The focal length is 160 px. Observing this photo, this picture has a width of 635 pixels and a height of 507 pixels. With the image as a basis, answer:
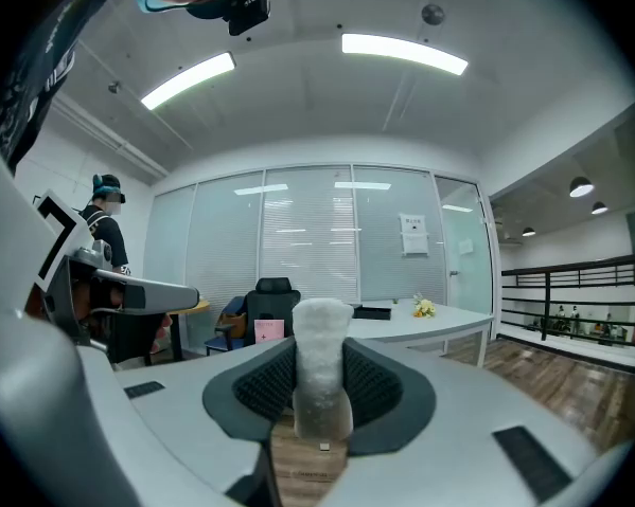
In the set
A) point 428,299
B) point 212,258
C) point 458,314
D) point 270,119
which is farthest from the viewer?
point 270,119

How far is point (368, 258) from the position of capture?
173.3cm

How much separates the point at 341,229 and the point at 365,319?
109.3cm

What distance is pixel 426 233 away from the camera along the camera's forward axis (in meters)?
1.737

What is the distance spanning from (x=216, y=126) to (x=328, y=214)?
8.986 ft

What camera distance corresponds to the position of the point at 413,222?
1.763 m

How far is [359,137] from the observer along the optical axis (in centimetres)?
200.1

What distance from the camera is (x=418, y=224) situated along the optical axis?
69.16 inches

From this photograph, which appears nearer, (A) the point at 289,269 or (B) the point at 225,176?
(A) the point at 289,269

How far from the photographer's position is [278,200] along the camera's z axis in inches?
74.69

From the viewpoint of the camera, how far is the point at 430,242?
1.722 metres

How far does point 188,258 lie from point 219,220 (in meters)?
0.706

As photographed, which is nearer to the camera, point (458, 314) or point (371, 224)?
point (458, 314)

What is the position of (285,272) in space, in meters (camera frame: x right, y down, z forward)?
(-0.354, 0.212, 1.756)

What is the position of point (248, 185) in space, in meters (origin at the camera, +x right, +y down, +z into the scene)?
(-0.916, -0.908, 1.962)

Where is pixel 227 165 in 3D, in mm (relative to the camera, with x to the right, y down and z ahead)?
(-1339, -1319, 2052)

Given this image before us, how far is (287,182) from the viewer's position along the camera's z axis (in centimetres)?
193.3

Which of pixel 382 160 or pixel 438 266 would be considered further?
pixel 382 160

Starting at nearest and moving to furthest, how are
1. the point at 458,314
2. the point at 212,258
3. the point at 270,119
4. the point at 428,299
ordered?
the point at 458,314
the point at 428,299
the point at 212,258
the point at 270,119

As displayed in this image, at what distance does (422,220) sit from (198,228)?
2.940 meters

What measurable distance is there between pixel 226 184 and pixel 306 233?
139.2 centimetres

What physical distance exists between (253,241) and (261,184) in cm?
77.2

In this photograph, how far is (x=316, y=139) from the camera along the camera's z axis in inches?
79.79
